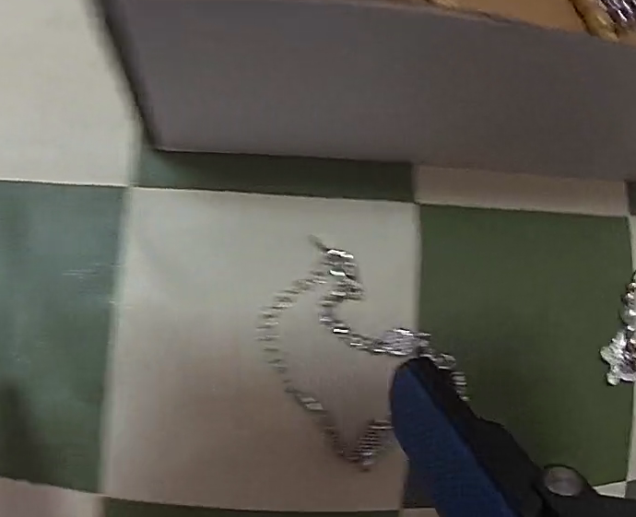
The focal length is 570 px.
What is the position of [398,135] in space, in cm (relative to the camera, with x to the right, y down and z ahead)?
(2.0, -2.8, 13.0)

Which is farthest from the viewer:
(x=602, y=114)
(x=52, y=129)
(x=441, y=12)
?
(x=52, y=129)

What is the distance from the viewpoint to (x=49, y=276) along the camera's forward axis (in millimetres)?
129

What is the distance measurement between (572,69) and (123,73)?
0.086 meters

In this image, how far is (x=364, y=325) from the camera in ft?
0.459

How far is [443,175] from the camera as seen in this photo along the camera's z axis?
0.150 metres

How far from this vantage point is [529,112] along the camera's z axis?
0.116 metres

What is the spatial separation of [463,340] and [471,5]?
0.100m

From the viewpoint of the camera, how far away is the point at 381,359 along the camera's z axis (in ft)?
0.457

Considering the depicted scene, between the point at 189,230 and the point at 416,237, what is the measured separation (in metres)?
0.058

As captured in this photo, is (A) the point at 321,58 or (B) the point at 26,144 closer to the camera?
(A) the point at 321,58

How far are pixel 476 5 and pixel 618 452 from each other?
14.1cm

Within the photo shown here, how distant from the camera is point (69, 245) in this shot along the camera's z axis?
131 mm

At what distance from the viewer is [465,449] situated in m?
0.088

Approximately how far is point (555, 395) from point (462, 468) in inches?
2.77

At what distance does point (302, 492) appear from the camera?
0.131 metres

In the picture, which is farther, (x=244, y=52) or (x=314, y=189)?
(x=314, y=189)

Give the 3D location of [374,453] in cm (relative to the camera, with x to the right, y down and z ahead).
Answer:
(1.6, 4.8, 13.5)

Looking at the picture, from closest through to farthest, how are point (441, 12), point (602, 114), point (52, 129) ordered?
point (441, 12)
point (602, 114)
point (52, 129)

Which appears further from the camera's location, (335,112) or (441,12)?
(335,112)

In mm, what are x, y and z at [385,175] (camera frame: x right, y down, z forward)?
(18, -21, 147)

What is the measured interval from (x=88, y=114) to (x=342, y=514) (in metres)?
0.123

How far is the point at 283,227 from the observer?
141 mm
